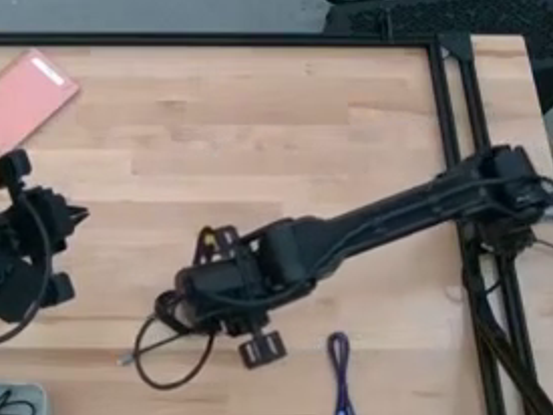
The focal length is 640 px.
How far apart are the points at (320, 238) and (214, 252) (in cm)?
20.4
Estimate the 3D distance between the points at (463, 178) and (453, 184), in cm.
1.1
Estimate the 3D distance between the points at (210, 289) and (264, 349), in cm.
16.8
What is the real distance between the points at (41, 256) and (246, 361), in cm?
28.0
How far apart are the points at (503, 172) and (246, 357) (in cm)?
36.7
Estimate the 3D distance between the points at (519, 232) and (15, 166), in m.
0.680
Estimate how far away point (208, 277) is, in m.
0.683
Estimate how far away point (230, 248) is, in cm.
84.1
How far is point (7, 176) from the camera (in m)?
0.733
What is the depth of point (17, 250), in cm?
68.6
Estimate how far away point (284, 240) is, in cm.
66.8
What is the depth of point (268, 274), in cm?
72.2
